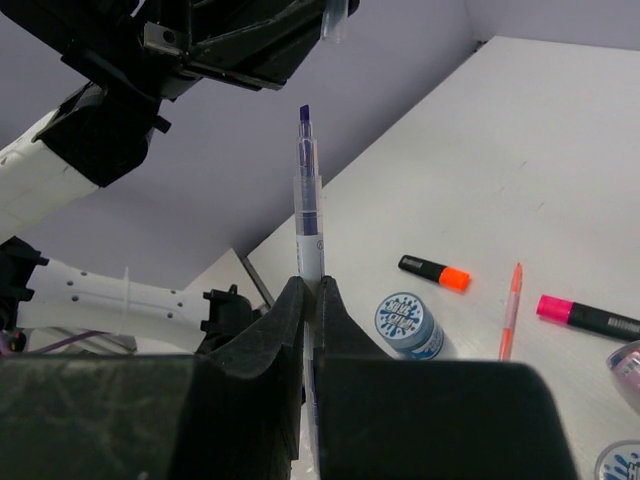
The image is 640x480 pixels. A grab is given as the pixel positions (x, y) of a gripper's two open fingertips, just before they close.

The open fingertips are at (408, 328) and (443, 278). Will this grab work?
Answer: No

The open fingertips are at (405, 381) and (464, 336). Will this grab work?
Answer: No

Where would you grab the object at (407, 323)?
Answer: [[382, 348], [436, 305]]

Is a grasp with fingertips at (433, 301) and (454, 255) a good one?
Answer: Yes

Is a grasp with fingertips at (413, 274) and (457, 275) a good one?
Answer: No

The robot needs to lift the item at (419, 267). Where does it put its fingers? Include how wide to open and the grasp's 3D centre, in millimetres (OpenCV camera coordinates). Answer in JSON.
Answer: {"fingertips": [[424, 286], [440, 260]], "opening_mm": 46, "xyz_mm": [145, 51, 549]}

